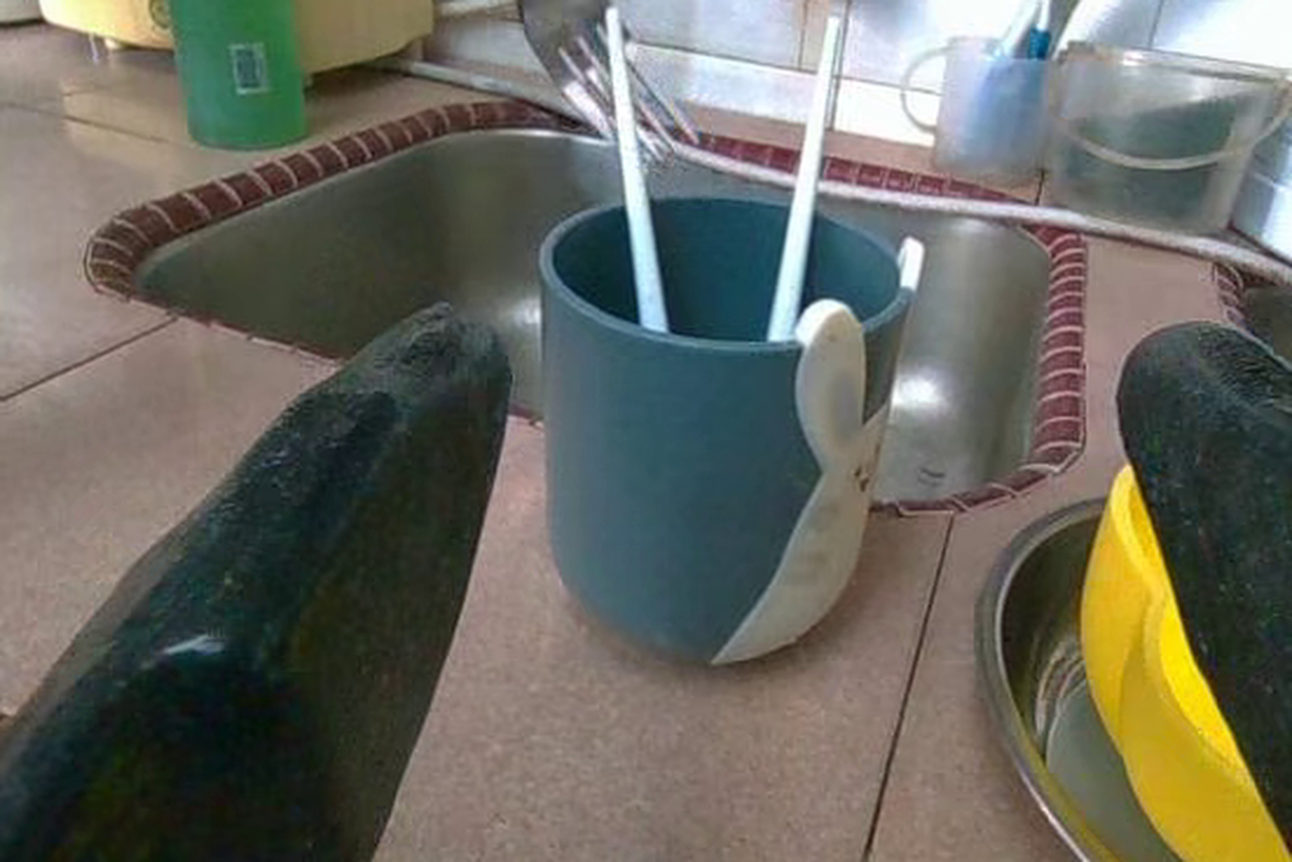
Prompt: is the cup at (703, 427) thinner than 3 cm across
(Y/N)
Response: N

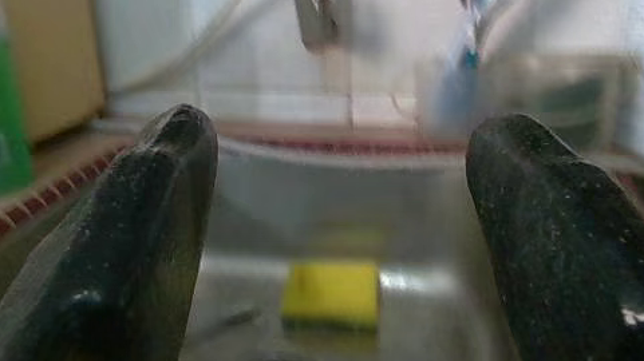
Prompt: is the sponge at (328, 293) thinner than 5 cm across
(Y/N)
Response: N

